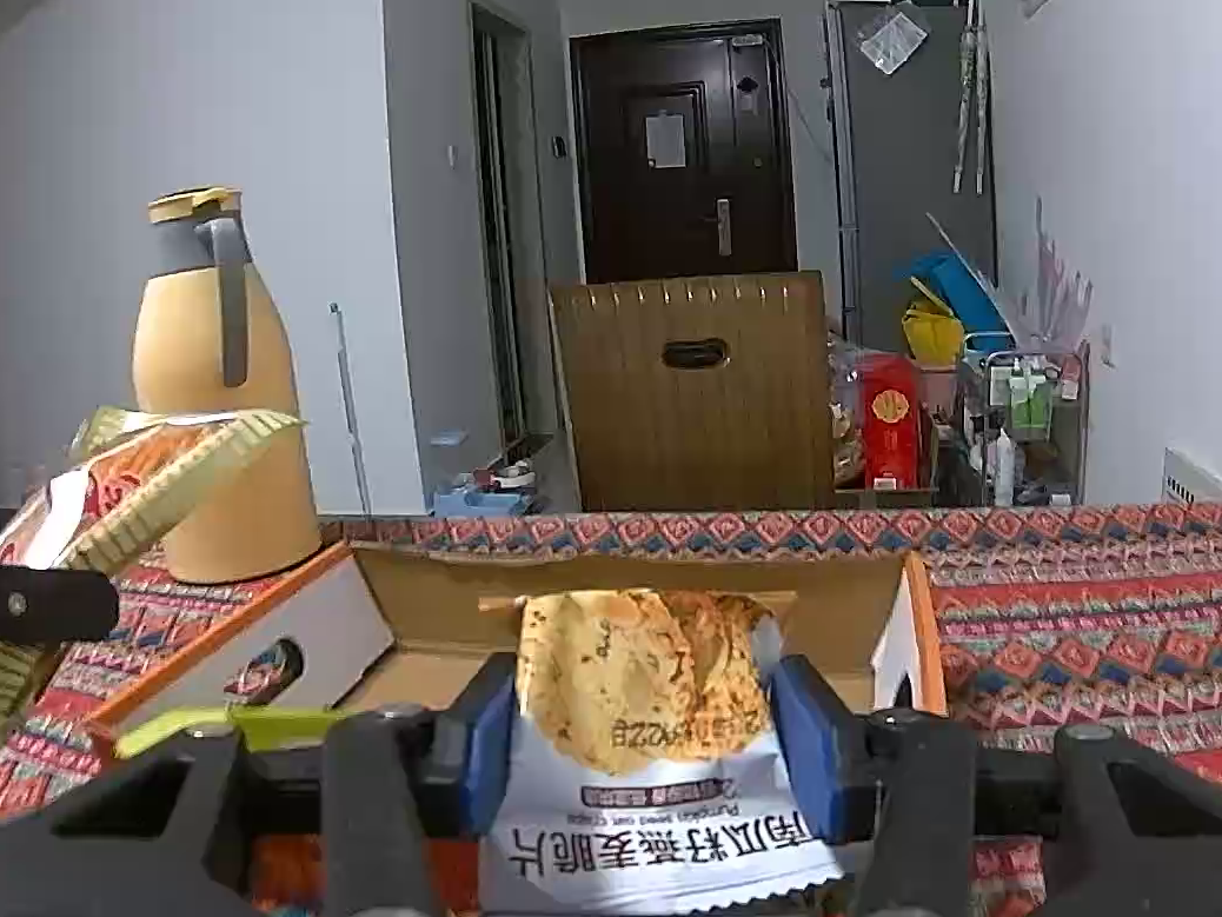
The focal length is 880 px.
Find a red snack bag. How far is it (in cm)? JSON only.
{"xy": [892, 423], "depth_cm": 187.4}
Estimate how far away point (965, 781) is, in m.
0.079
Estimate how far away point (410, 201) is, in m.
2.849
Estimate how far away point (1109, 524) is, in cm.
62.2
